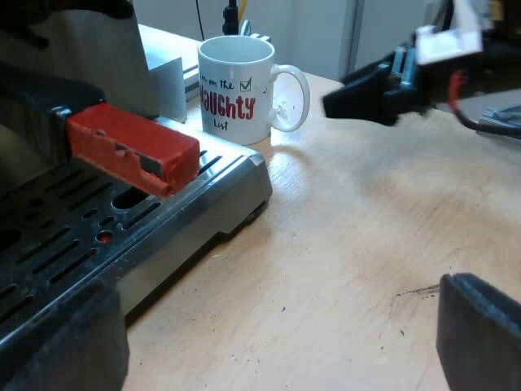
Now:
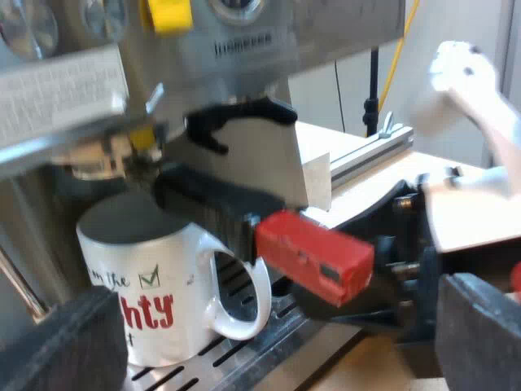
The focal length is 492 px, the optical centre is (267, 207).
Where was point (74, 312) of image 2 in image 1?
on the gripper
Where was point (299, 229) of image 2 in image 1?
[118, 122]
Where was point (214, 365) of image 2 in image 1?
[51, 282]
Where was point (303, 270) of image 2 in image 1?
[122, 164]
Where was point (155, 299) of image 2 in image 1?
out of view
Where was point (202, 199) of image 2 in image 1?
[2, 90]
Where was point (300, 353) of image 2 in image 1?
[149, 262]
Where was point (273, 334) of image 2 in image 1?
[118, 246]
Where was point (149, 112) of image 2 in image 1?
out of view
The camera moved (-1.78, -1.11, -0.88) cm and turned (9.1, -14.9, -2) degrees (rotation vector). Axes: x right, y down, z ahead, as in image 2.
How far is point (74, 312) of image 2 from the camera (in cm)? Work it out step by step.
In image 1: it moves with the camera, so can't triangulate
Depth by eye ≈ 9.9 cm
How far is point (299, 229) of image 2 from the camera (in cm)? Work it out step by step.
In image 1: (118, 122)
Lens distortion: small
Corrected for the turn = (118, 122) rotated by (-9.1, 14.9, 2) degrees = (253, 201)
Parallax in x = 253 − 299 = -46 px
Pixels from centre = 253 − 267 = -14 px
Depth = (focal length × move right − pixels from centre × move ahead) ÷ parallax = (492 × (-1.78) − (-14) × (-0.88)) ÷ (-46) = (-875.76 − 12.32) ÷ (-46) = -888.08 ÷ (-46) = 19.3 cm
